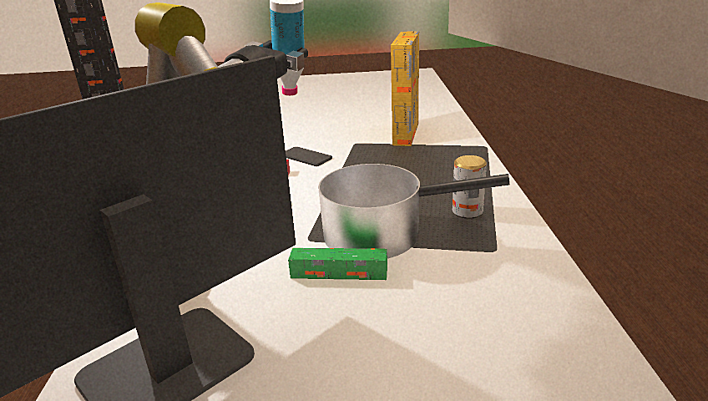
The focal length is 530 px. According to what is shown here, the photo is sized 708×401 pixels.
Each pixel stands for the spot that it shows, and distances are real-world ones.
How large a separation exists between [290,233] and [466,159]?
43.3 centimetres

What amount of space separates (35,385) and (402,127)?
1.355 m

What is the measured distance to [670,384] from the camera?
4.971 feet

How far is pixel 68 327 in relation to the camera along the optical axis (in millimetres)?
660

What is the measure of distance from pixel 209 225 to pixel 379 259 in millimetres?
317

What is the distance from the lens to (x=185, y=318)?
87.4cm

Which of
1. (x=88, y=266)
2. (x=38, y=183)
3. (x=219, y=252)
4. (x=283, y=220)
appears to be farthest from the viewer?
(x=283, y=220)

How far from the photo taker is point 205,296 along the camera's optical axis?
3.083 ft

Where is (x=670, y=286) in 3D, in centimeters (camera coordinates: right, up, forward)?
(112.9, -30.9, 190.4)

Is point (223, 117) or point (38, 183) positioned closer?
point (38, 183)

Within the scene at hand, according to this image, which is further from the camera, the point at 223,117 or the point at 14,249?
the point at 223,117

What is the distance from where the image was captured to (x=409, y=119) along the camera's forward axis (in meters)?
1.481

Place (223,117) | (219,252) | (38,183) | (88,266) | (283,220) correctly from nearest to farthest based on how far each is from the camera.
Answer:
(38,183) → (88,266) → (223,117) → (219,252) → (283,220)

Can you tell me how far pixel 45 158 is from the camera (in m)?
0.583

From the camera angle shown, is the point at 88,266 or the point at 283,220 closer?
the point at 88,266

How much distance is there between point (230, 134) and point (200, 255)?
0.180 m

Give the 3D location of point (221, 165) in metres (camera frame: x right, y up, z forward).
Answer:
(-0.185, 0.049, 0.747)

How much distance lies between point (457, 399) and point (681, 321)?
139.7 cm

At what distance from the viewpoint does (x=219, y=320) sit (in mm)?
866

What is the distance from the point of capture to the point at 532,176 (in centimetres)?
275.5

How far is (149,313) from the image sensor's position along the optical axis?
0.706 meters

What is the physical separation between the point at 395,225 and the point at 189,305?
15.44 inches

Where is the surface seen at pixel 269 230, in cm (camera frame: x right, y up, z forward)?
(-13.5, -4.7, 84.6)
